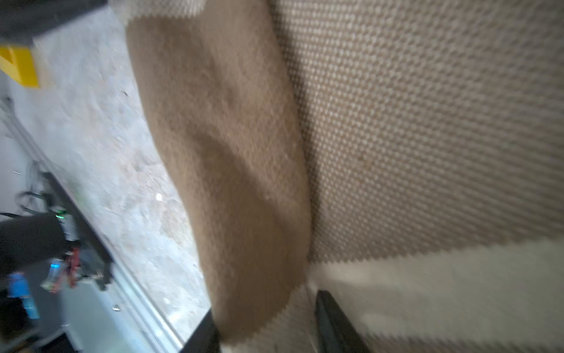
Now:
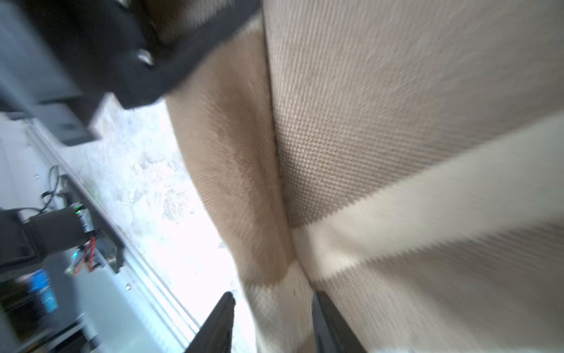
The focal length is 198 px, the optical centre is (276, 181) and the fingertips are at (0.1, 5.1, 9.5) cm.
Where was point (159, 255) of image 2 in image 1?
[155, 277]
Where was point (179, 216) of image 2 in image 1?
[181, 234]
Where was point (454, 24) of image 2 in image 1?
out of view
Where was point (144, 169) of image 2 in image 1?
[138, 172]
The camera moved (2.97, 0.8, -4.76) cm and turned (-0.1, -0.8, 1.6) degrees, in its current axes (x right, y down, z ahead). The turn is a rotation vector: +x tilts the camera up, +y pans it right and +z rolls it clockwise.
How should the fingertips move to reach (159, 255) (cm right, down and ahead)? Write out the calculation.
In image 1: (155, 277)
Lens distortion: small
Corrected for the turn = (155, 277) rotated by (0.1, 0.8, -1.6) degrees = (162, 279)
Parallax in y = 279 - 255 = 24 px
Pixels from centre = 279 - 181 = 98 px
Depth = (focal length · move down - pixels from centre · move ahead) / parallax = (198 · 0.8 - 98 · (-4.76)) / 24 = (158.4 - (-466.48)) / 24 = 624.88 / 24 = 26.0 cm
Right of the camera ≈ -15.4 cm
Down from the camera ≈ 9.1 cm
Offset = (right, down, depth) - fingertips = (-15.4, 9.1, 26.0) - (0.1, 5.1, 9.5) = (-15.5, 4.0, 16.5) cm
Between the fingers? no
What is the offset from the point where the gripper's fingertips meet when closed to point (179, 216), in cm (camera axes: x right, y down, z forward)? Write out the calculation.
In image 1: (181, 234)
Lens distortion: small
Corrected for the turn = (181, 234) rotated by (0.1, 0.8, -1.6) degrees = (186, 236)
Parallax in y = 236 - 216 = 20 px
Pixels from centre = 236 - 181 = 55 px
Depth = (focal length · move down - pixels from centre · move ahead) / parallax = (198 · 0.8 - 55 · (-4.76)) / 20 = (158.4 - (-261.8)) / 20 = 420.2 / 20 = 21.0 cm
Right of the camera ≈ -10.3 cm
Down from the camera ≈ 3.5 cm
Offset = (right, down, depth) - fingertips = (-10.3, 3.5, 21.0) - (0.1, 5.1, 9.5) = (-10.4, -1.6, 11.5) cm
Between the fingers? no
